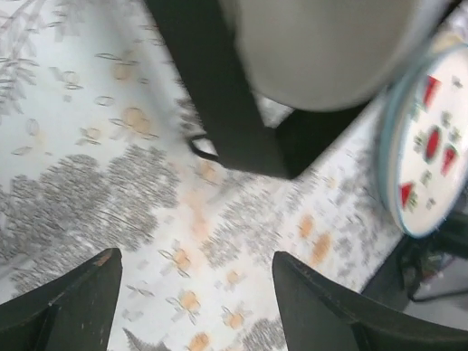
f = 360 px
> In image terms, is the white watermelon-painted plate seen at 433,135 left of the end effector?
no
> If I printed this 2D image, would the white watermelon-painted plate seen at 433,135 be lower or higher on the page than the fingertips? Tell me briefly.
In the 2D image, the white watermelon-painted plate seen at 433,135 appears higher than the fingertips.
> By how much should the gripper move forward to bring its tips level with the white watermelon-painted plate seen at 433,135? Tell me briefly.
24.1 centimeters along the approach axis.
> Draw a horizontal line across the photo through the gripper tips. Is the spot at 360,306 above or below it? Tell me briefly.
In the photo, the spot at 360,306 is below the gripper tips.
